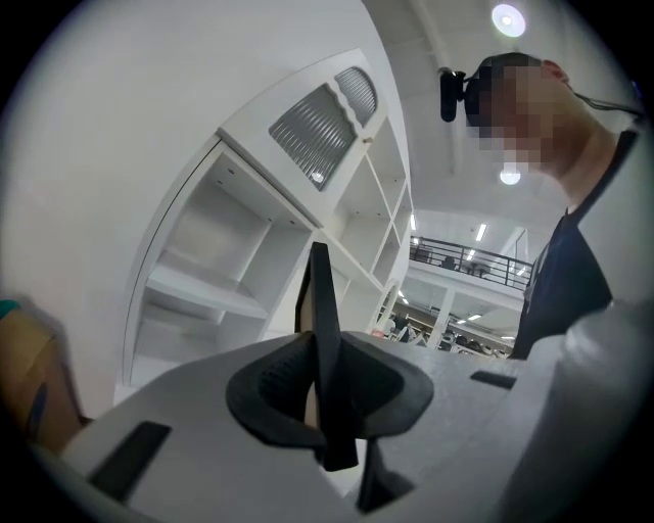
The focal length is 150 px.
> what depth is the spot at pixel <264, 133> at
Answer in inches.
8.5in.
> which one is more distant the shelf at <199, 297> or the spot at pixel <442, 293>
The spot at pixel <442, 293>, I'd say.
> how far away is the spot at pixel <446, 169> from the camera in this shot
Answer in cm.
It's about 332.2cm away.
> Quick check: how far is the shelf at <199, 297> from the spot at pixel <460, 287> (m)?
Best guess: 5.026m.
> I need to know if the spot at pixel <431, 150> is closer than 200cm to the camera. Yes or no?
No.
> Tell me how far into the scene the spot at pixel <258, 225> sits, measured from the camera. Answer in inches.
It's roughly 20.1in from the lens.
